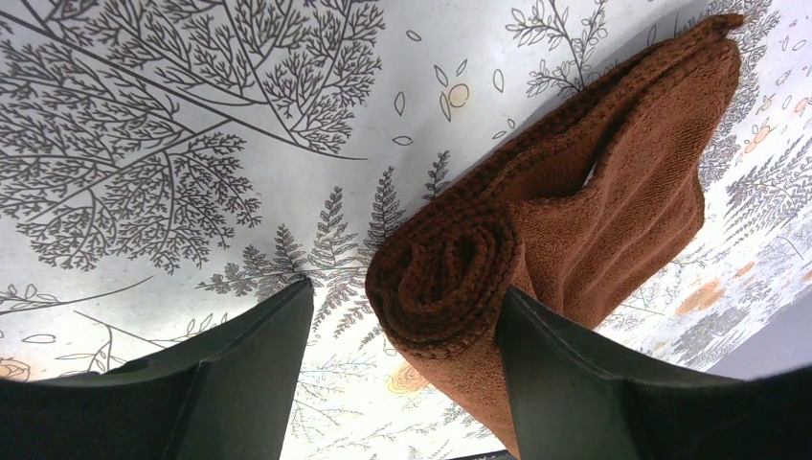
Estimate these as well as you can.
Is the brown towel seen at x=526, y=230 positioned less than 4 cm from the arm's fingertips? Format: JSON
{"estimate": false}
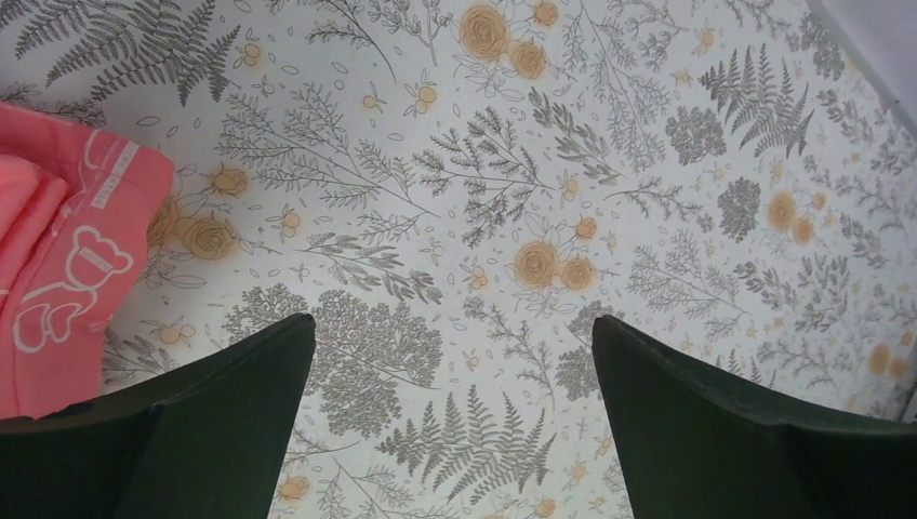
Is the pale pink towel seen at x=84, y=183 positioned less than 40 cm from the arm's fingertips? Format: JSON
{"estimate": true}
